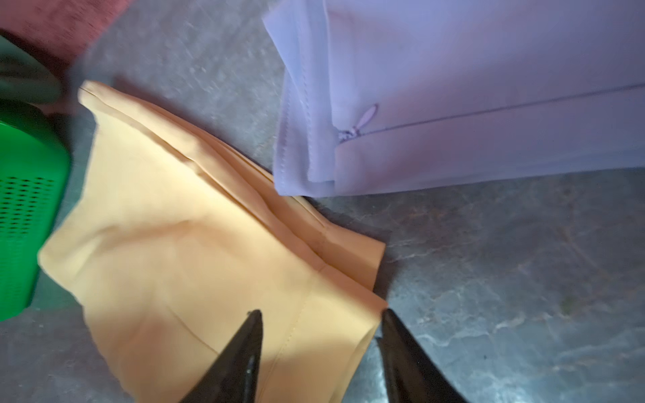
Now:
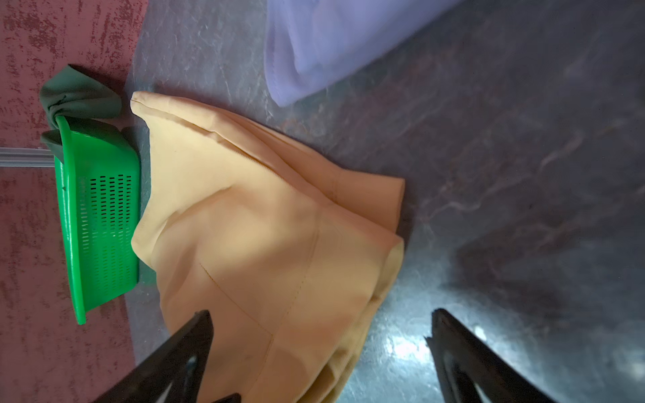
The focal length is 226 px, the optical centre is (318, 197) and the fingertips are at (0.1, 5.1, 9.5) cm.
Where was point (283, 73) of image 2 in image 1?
[292, 171]
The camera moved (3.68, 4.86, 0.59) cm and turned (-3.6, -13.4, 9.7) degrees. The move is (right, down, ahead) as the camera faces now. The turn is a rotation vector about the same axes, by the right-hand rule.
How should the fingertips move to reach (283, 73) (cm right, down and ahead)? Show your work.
Same point in image 1: (292, 171)
Lens distortion: small
Corrected for the turn = (292, 171) rotated by (3.6, 13.4, -9.7) degrees = (340, 157)
Parallax in y = 157 − 73 = 84 px
Pixels from centre = 157 − 197 = -40 px
Depth = (focal length × move down − pixels from centre × move ahead) / parallax = (226 × 4.86 − (-40) × 0.59) / 84 = (1098.36 − (-23.6)) / 84 = 1121.96 / 84 = 13.4 cm
Right of the camera ≈ -2.1 cm
Down from the camera ≈ -6.9 cm
From the fingertips = (right, down, depth) − fingertips = (-2.1, -6.9, 13.4) − (0.1, 5.1, 9.5) = (-2.2, -12.0, 3.9) cm
Between the fingers? no
